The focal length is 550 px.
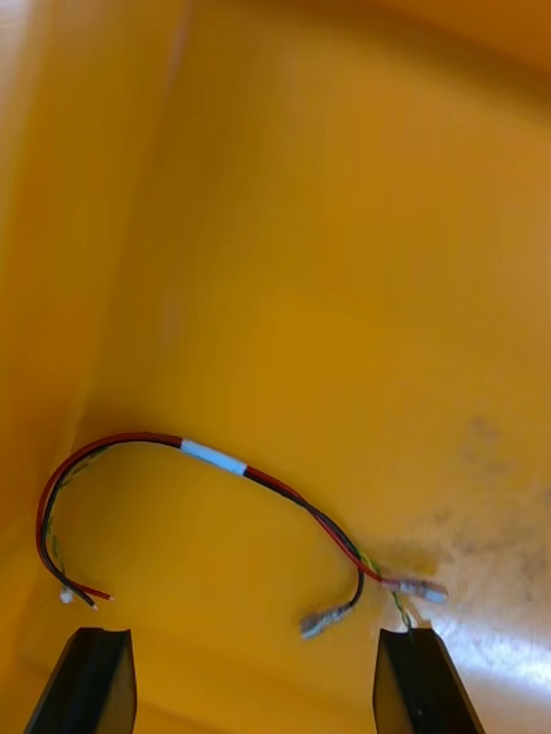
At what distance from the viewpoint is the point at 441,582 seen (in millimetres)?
197

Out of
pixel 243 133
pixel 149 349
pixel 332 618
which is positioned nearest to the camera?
pixel 243 133

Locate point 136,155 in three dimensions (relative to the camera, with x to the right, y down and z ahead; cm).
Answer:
(-4.2, -6.3, 16.2)

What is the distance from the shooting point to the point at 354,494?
0.190 metres

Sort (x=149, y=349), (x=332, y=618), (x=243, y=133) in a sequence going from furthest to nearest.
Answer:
(x=332, y=618) > (x=149, y=349) > (x=243, y=133)

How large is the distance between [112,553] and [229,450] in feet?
0.211

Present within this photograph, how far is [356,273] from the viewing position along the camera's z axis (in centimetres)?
16.9

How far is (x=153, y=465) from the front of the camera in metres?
0.192

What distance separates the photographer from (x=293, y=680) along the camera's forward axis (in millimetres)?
214

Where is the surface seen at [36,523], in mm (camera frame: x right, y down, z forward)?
(-88, 58, 196)

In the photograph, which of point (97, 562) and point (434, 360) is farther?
point (97, 562)

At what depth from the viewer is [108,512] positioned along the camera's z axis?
0.650ft

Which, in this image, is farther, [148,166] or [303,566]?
[303,566]

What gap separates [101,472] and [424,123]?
0.507ft

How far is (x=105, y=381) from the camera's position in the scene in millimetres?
185

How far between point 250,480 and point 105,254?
0.090 meters

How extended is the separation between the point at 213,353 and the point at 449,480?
9.1 centimetres

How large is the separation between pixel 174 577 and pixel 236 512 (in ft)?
0.125

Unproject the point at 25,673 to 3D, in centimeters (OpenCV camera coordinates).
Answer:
(-10.3, 12.7, 21.7)

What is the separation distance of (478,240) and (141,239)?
4.03 inches

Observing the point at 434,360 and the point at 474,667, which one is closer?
the point at 434,360

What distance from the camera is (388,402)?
0.180 metres

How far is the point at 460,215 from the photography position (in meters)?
0.163
